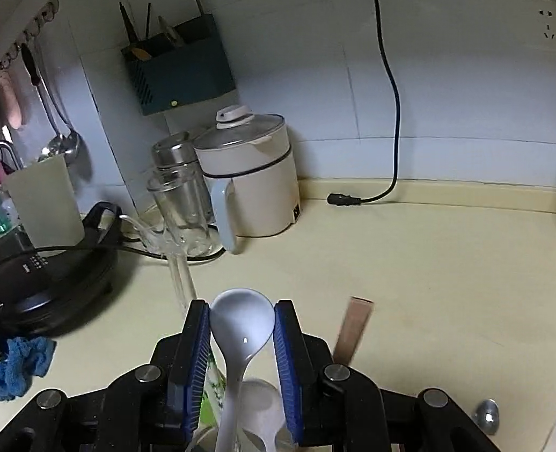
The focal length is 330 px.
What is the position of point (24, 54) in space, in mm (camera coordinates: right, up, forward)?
(-612, 435, 557)

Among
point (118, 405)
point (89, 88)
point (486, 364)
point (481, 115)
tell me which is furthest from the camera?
point (89, 88)

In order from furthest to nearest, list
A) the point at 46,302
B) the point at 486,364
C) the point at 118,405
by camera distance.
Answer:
1. the point at 46,302
2. the point at 486,364
3. the point at 118,405

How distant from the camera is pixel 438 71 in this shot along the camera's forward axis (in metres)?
0.454

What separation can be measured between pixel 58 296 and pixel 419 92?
66.0cm

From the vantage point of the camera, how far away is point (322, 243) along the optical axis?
545 mm

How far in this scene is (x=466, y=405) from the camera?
0.246 meters

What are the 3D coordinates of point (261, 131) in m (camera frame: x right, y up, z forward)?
(-0.025, 0.150, 0.513)

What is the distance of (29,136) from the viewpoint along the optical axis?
0.754 metres

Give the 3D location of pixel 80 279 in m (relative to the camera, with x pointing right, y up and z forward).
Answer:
(-0.305, -0.084, 0.445)

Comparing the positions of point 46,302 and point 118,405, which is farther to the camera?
point 46,302

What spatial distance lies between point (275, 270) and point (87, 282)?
300 millimetres

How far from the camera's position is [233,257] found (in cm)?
56.1

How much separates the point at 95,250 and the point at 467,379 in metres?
0.560

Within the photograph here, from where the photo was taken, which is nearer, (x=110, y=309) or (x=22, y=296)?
(x=22, y=296)

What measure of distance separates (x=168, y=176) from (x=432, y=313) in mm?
471

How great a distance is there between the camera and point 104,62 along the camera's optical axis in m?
0.567

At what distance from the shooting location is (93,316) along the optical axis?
47.5 centimetres

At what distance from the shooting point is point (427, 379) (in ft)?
0.944

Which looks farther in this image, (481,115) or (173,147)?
(173,147)

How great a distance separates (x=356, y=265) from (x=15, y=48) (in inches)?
38.03

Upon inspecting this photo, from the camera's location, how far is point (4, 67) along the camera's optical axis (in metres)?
0.643

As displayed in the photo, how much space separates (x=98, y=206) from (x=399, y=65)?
632 mm
